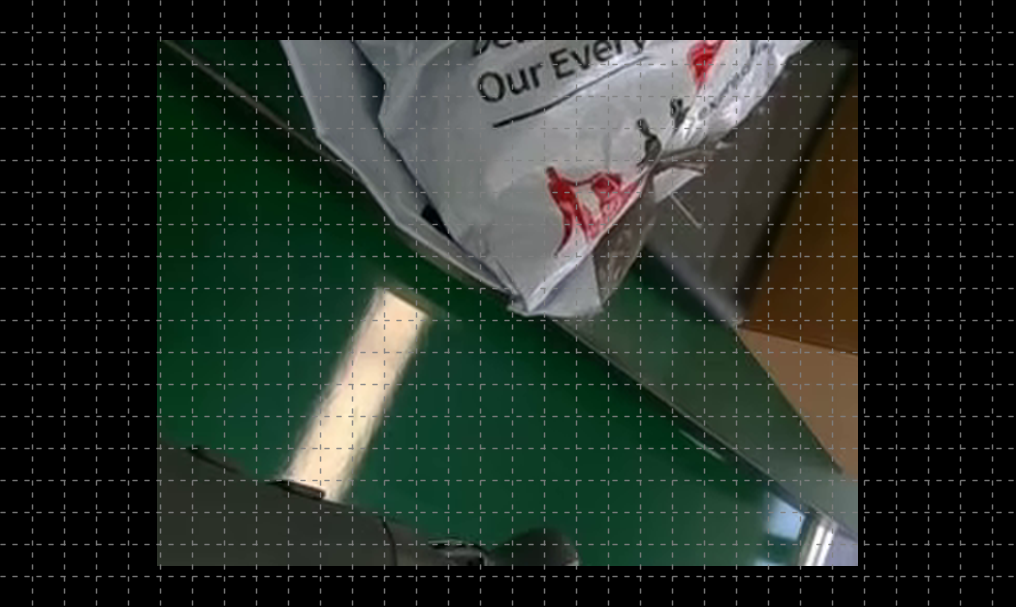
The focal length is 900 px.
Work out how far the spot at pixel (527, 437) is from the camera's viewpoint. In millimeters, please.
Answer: Approximately 409 mm
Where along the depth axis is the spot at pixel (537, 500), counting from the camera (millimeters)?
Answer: Approximately 421 mm
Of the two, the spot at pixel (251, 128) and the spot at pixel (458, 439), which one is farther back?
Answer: The spot at pixel (458, 439)
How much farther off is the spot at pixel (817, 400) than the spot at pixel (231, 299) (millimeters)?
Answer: Approximately 182 mm
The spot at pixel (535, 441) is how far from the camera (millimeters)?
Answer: Approximately 414 mm
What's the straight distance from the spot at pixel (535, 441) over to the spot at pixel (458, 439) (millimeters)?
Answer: Approximately 46 mm
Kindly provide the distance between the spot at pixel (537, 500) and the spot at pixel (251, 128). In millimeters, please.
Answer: Approximately 212 mm
